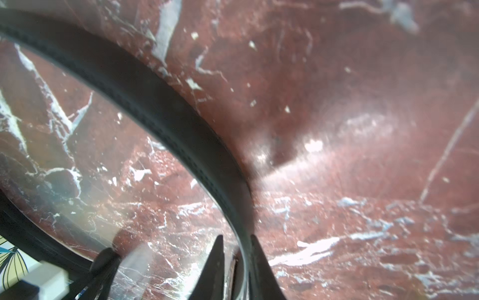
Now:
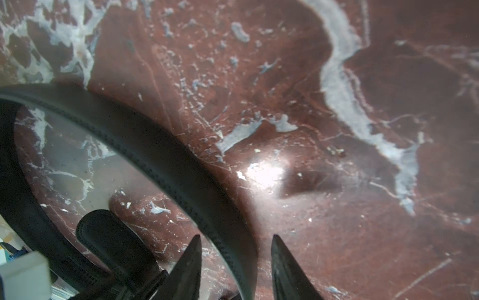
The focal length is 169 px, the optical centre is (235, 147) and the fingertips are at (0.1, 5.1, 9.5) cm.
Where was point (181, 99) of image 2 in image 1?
[94, 4]
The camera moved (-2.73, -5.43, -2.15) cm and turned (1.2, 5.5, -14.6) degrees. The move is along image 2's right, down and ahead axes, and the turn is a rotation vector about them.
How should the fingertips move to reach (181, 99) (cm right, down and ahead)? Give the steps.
In image 1: (94, 4)
Lens distortion: small
With the camera's turn undone = (94, 4) rotated by (-1.2, -5.5, 14.6) degrees = (112, -35)
Disparity in y = -35 - 99 = -134 px
Pixels from centre = -35 - 147 = -182 px
Depth = (focal length · move down - pixels from centre · move ahead) / disparity = (169 · (-5.43) - (-182) · (-2.15)) / (-134) = (-917.67 - 391.3) / (-134) = -1308.97 / (-134) = 9.8 cm
Right of the camera ≈ -3.1 cm
Down from the camera ≈ -2.6 cm
From the fingertips = (right, down, depth) - fingertips = (-3.1, -2.6, 9.8) - (0.1, 5.1, 9.5) = (-3.2, -7.7, 0.3) cm
Between the fingers? no
